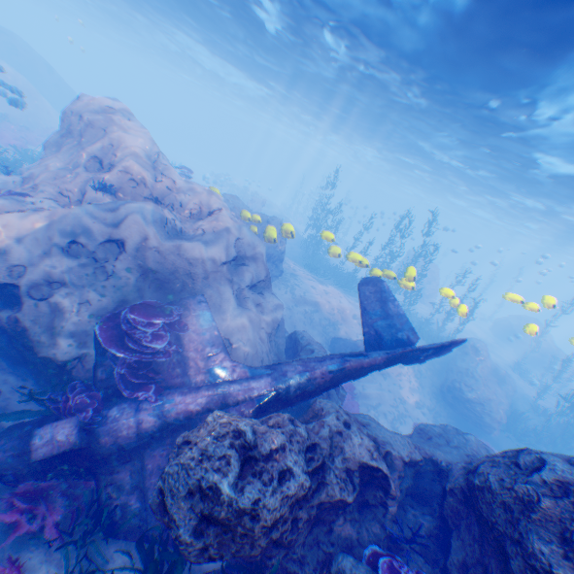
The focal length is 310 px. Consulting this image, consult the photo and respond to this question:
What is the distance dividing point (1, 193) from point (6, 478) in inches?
349

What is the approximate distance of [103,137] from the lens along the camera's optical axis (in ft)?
36.2

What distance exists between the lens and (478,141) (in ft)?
61.3

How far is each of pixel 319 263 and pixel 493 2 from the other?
62.7ft

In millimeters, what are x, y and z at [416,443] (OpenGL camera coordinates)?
(2952, -3558, -7160)

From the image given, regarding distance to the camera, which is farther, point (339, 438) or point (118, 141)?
point (118, 141)

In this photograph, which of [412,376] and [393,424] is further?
[412,376]

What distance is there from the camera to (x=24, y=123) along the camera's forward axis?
2476cm

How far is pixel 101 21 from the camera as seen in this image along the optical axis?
39.6 metres

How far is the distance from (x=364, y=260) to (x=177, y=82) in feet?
240

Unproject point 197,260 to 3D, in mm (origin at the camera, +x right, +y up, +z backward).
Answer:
(-2501, 746, -8738)

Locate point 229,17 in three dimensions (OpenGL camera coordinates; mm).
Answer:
(-3471, 16354, -18432)

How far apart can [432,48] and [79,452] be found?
16751 millimetres

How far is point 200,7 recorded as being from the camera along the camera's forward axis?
19.0 metres

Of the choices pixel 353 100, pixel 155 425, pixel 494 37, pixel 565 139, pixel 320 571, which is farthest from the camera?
pixel 353 100

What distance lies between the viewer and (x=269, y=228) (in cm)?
1174

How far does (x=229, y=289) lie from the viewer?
9.17m

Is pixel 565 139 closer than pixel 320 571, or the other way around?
pixel 320 571

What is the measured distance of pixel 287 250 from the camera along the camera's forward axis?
2699 cm

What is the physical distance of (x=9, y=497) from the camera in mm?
5464

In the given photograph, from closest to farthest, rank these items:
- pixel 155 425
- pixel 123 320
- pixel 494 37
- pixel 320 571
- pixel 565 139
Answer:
pixel 320 571, pixel 155 425, pixel 123 320, pixel 494 37, pixel 565 139

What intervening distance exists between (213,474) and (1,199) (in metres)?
9.22

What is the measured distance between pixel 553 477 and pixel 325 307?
13835 millimetres
